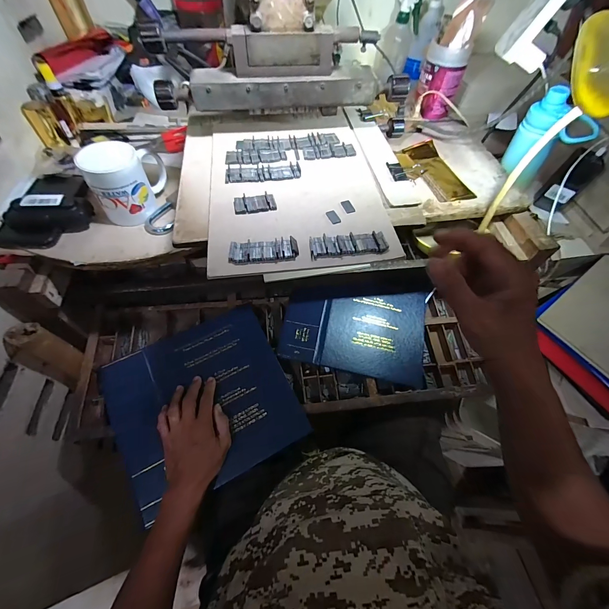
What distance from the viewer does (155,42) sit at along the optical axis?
338mm

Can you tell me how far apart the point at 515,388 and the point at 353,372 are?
1.065 ft

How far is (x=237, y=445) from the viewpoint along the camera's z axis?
492 mm

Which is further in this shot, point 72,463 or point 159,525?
point 72,463

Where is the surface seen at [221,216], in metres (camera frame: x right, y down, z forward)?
(-0.096, -0.102, 0.330)

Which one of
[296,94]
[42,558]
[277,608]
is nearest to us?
[277,608]

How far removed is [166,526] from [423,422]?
46.3 cm

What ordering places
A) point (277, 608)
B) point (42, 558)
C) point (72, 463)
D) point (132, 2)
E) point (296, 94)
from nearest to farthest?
point (277, 608) → point (296, 94) → point (42, 558) → point (72, 463) → point (132, 2)

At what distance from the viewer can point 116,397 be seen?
0.510m

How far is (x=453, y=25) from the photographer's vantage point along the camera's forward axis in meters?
0.600

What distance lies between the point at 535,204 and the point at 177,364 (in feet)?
3.000

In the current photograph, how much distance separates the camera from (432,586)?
282 millimetres

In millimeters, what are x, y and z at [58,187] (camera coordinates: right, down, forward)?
(-424, -202, 493)

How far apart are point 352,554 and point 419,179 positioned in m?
0.618

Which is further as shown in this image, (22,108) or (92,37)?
(92,37)

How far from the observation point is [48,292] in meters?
0.445

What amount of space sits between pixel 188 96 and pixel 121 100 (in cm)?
41.2

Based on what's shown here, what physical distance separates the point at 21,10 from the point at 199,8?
0.325m

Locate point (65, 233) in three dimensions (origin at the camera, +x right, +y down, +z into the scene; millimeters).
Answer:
(-375, -112, 449)

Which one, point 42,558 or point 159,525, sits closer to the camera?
point 159,525

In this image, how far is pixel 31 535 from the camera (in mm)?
465

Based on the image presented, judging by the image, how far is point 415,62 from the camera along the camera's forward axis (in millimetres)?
755

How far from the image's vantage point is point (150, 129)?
1.942ft
